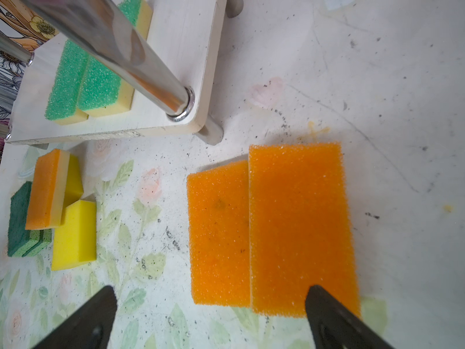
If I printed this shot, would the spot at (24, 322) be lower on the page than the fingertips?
Yes.
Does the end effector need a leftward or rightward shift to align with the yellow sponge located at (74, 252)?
Going by the photo, left.
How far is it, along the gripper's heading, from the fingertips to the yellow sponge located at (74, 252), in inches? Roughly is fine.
Roughly 6 in.
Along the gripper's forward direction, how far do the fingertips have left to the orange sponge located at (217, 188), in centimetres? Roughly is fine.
Roughly 10 cm ahead of the tips.
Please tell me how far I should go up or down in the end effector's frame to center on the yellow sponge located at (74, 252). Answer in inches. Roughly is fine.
It's 5 in down.
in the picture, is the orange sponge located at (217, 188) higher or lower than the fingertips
The orange sponge located at (217, 188) is higher in the picture.
